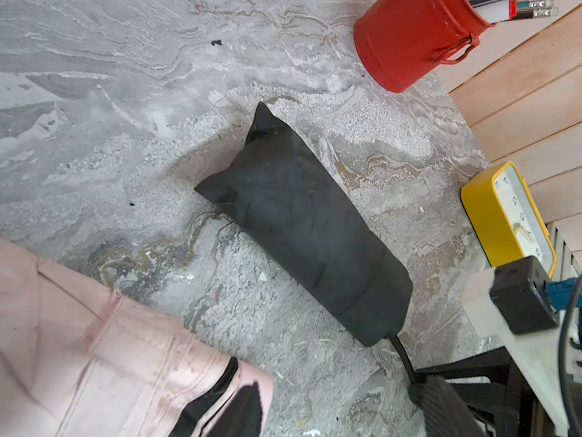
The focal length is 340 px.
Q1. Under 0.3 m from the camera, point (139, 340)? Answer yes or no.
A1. yes

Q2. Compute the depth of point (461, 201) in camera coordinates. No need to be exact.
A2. about 0.39 m

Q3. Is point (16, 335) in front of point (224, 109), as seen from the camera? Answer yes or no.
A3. yes

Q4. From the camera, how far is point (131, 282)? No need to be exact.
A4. about 0.20 m

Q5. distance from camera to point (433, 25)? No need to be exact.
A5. about 0.29 m

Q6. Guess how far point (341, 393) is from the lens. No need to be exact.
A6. about 0.24 m

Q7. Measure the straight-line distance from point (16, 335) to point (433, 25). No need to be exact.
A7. about 0.34 m

